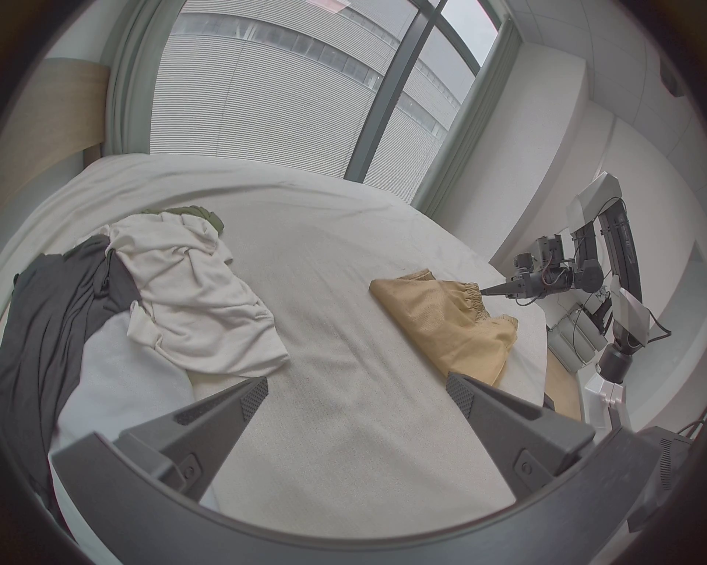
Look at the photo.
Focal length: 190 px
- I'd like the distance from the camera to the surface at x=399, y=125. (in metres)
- 1.167 m
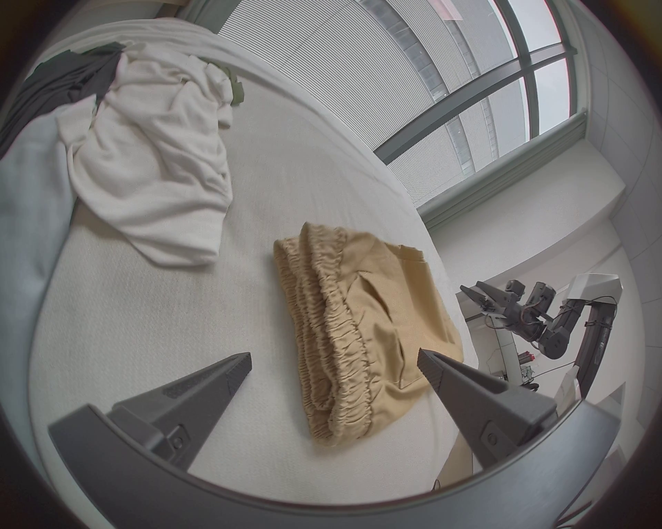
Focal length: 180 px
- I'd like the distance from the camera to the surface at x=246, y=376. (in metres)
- 0.084 m
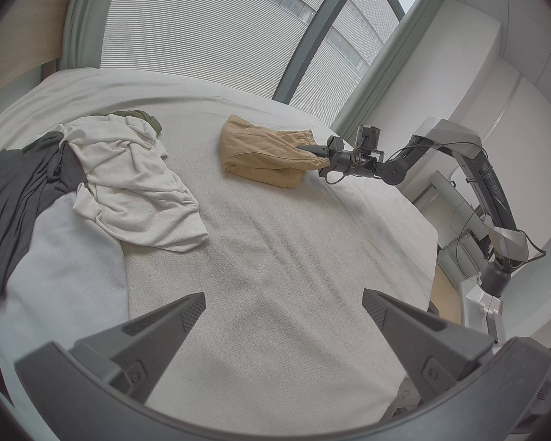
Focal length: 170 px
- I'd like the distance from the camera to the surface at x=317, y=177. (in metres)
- 0.446 m
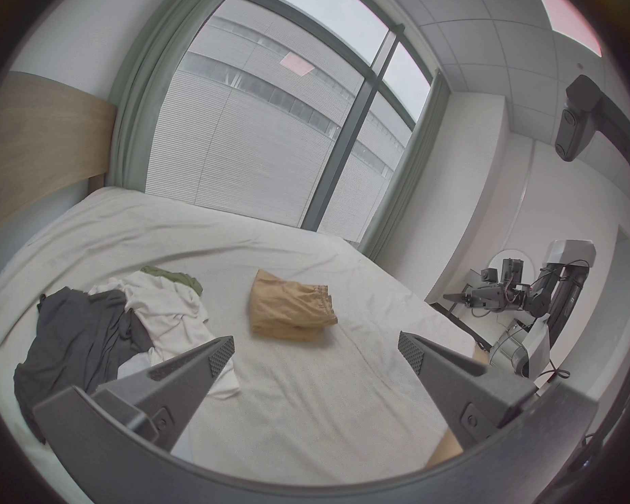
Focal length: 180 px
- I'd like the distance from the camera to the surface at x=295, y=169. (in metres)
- 1.346 m
